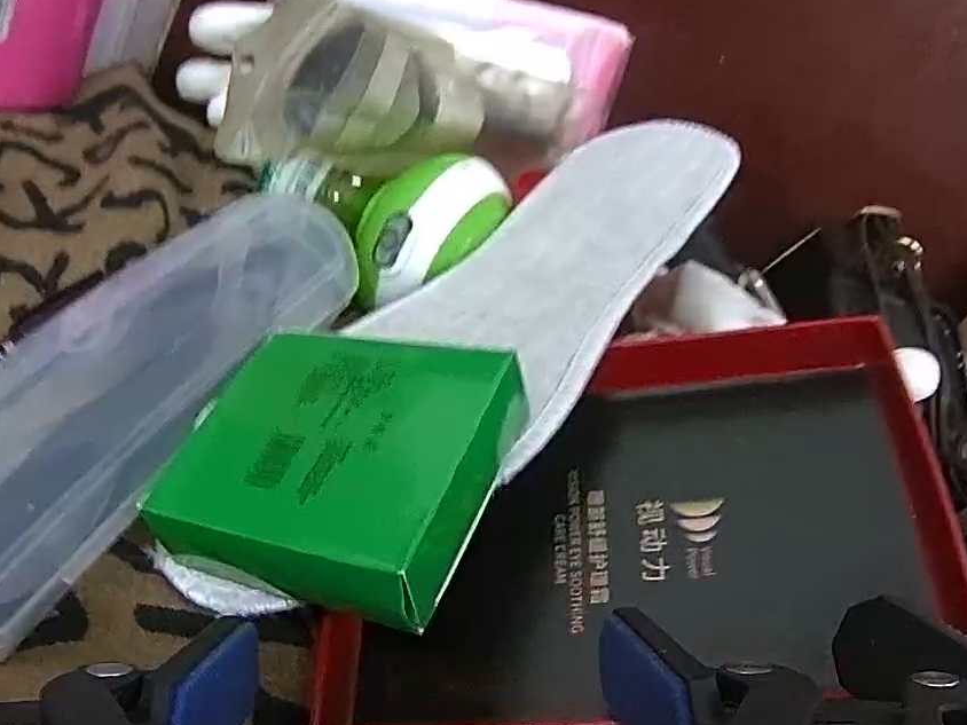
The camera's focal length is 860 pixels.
Is there a grey insole in this image?
Yes.
Where in the image do you see the green box, and how far from the camera (in metres)? If it isn't there, say "n/a".
(338, 477), 0.16 meters
Would you mind estimating how wide the green-white round case is (metres)? Round it. Tell me briefly. If it isn't there, say "n/a".
0.03 meters, roughly.
